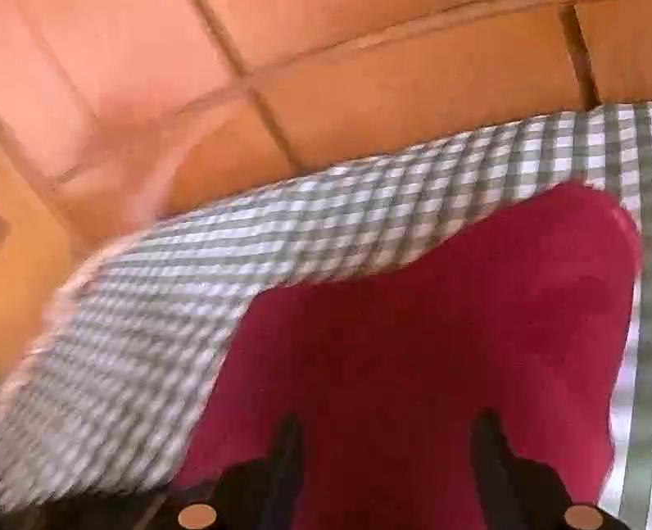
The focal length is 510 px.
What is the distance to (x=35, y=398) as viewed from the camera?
1.919 ft

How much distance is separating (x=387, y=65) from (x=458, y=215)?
0.212 m

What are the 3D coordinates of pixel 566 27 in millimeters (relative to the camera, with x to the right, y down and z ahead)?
(215, -225, 398)

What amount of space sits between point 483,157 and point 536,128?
0.058m

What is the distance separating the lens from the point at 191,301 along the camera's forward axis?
1.794 feet

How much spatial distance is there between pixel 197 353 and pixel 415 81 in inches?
14.06

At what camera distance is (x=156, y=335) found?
20.95 inches

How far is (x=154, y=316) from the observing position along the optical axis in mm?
565

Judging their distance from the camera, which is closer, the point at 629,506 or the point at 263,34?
the point at 629,506

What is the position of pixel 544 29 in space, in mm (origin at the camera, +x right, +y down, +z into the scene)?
(198, -225, 411)

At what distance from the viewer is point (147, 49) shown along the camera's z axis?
65.3 centimetres

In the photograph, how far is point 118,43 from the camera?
66.7cm

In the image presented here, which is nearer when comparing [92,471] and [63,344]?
[92,471]

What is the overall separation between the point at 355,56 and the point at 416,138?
118mm

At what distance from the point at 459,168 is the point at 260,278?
0.730 ft

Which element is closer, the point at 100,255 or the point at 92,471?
the point at 92,471

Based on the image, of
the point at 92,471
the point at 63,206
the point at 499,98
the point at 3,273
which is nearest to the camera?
the point at 92,471

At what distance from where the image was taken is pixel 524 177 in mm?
395

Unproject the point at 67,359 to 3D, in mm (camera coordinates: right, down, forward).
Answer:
(-350, 119, 615)

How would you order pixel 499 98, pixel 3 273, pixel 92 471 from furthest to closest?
pixel 3 273, pixel 499 98, pixel 92 471

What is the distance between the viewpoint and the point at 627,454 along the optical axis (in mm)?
193

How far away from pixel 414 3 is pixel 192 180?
485 mm

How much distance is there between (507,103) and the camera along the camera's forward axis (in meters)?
0.484
